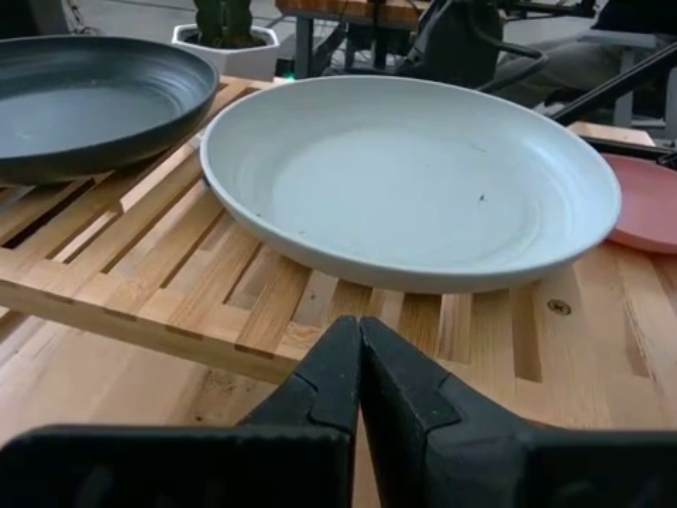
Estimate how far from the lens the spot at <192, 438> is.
Approximately 3.4 centimeters

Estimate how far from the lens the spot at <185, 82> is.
Approximately 29.8 centimeters

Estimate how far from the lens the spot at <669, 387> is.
Approximately 37.2 centimeters

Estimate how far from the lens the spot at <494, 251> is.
Approximately 20.6 centimeters

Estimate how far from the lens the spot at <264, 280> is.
Approximately 18.5 centimeters

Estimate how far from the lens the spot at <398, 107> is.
Approximately 28.9 centimeters

